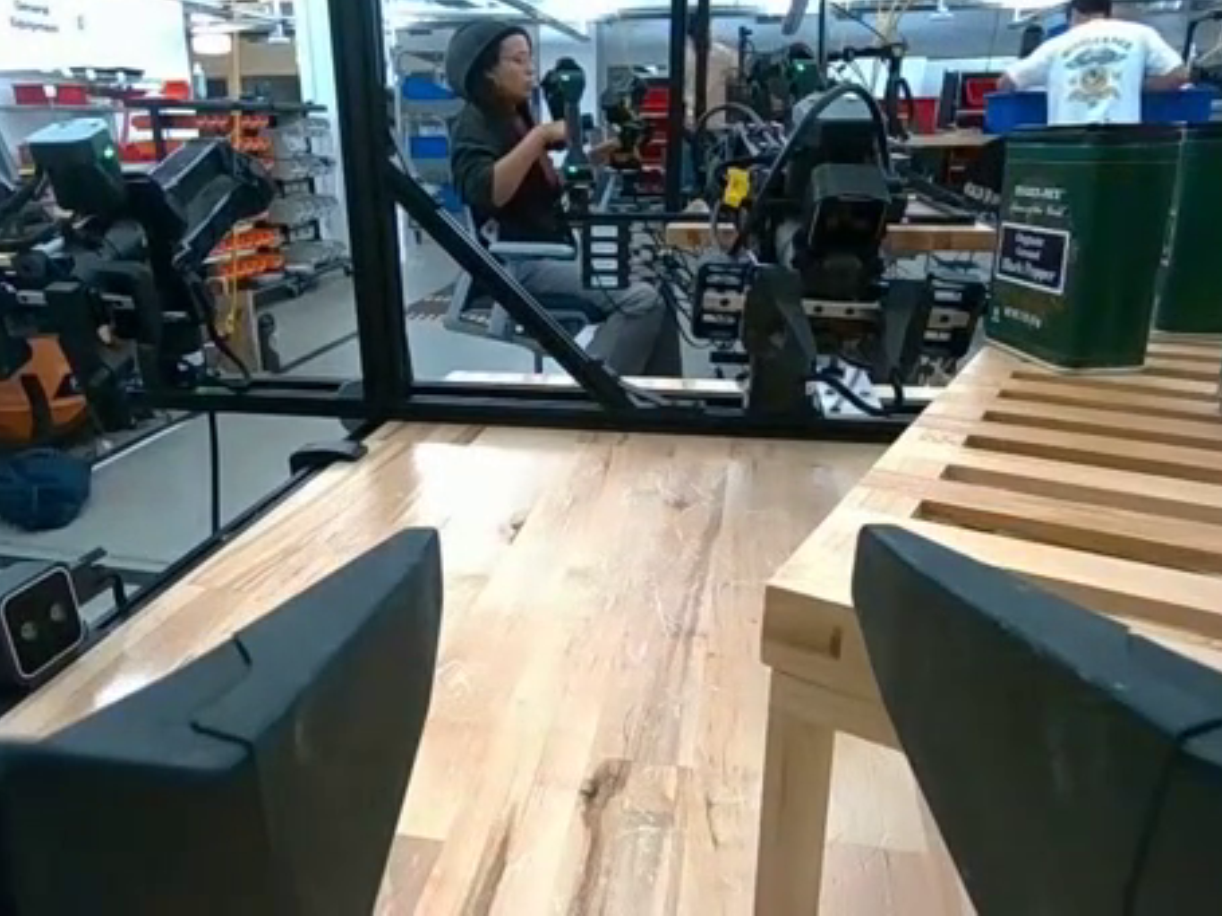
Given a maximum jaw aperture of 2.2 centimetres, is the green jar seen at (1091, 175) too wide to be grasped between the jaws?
yep

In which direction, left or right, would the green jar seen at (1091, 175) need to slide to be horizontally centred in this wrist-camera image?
left

